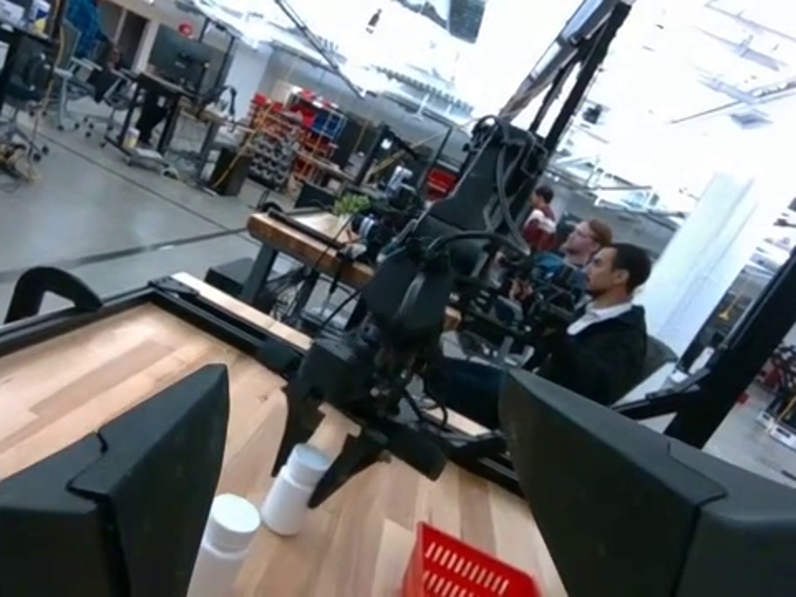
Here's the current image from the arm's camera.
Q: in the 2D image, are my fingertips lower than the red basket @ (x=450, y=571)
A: No.
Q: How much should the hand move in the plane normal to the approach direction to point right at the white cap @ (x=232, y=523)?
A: 7.0 cm to the left, 20.0 cm down.
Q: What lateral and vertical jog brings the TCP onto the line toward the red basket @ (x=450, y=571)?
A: 9.7 cm to the right, 31.4 cm down.
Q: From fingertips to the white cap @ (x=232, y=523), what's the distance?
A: 28.1 cm.
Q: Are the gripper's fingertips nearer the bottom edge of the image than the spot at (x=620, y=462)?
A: No.
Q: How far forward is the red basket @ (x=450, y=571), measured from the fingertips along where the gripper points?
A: 25.3 cm.
